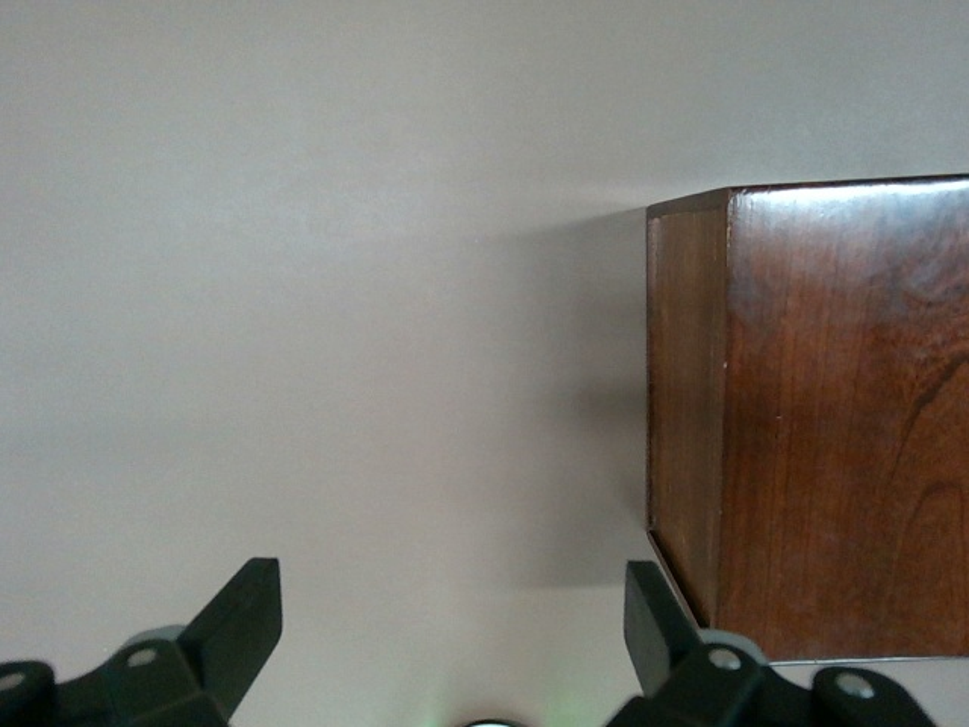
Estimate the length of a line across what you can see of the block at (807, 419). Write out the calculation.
Actual span ≈ 33.6 cm
Opposite edges: (807, 184), (807, 658)
Apparent span = 658 - 184 = 474 px
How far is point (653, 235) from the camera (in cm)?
55.3
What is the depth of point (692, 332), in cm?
45.0
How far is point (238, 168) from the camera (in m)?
0.57
